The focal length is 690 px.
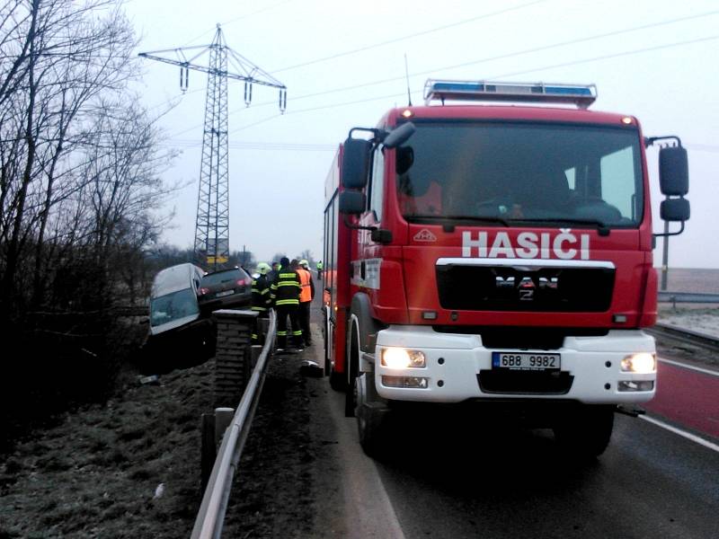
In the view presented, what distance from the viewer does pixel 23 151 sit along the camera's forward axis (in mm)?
11562

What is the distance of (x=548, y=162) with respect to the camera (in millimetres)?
5453

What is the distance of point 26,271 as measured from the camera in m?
12.3

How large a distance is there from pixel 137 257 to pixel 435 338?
1794 cm

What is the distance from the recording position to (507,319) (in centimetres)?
509

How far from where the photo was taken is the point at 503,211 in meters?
5.25

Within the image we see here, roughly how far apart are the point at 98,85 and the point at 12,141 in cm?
257

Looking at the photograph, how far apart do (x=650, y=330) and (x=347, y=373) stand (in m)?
12.2

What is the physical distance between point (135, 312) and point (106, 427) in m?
6.70

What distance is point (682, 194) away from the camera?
18.4ft

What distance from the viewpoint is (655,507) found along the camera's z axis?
4.98 m

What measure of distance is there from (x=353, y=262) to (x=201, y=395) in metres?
4.21

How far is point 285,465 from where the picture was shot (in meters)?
5.93

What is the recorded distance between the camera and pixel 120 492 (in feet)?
20.6

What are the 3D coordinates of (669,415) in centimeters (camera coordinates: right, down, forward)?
(371, 175, 827)

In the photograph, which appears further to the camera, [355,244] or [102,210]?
[102,210]

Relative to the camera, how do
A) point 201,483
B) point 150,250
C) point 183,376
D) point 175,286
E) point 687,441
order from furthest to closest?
point 150,250
point 175,286
point 183,376
point 687,441
point 201,483

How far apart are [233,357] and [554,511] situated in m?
5.30

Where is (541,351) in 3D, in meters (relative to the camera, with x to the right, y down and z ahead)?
(1.34, 0.61, 5.08)

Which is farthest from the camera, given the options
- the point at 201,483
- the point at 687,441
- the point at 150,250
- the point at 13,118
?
the point at 150,250

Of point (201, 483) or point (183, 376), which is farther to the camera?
point (183, 376)

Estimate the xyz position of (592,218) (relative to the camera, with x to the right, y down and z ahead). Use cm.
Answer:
(178, -39, 527)

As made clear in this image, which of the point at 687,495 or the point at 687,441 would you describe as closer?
the point at 687,495
